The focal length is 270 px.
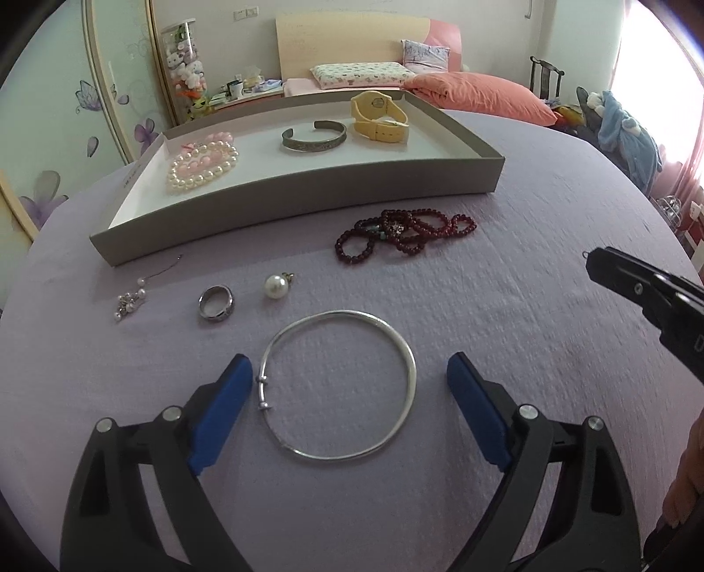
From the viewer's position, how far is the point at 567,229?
17.9 centimetres

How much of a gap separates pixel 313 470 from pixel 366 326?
0.235ft

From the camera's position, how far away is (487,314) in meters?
0.133

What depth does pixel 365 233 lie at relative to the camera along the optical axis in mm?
161

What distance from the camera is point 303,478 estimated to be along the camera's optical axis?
89 mm

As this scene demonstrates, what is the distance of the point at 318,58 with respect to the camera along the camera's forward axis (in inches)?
56.41

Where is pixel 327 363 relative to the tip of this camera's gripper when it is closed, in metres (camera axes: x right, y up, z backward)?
(-0.010, 0.000, 0.011)

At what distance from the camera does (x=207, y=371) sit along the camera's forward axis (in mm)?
115

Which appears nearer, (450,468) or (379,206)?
(450,468)

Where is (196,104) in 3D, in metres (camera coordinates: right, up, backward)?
(-1.073, 1.278, -1.332)

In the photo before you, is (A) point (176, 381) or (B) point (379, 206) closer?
(A) point (176, 381)

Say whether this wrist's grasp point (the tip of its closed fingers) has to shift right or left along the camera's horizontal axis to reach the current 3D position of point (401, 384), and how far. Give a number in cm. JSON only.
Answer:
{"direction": "right", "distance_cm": 2.3}

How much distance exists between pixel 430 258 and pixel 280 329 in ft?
0.307

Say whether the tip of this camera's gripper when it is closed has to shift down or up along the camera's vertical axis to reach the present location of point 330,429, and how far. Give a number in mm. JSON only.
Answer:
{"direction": "down", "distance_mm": 25}

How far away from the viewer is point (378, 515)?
7.9 centimetres

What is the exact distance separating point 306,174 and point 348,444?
14.4 centimetres

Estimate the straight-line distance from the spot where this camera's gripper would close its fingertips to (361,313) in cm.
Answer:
2.3

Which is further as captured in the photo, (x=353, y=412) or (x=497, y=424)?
(x=353, y=412)

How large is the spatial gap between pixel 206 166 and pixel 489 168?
0.843ft

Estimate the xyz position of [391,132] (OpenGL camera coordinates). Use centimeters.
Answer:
(4.0, 15.0, -23.1)

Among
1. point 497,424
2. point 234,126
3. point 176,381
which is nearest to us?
point 497,424

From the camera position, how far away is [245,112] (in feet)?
0.873

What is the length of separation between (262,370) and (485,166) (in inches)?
7.86

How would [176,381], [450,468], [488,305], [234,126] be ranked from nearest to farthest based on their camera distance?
[450,468], [176,381], [488,305], [234,126]

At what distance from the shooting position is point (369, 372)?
0.117 meters

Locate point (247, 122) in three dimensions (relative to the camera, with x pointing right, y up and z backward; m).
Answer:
(-0.127, 0.204, -0.271)

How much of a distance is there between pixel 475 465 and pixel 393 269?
111mm
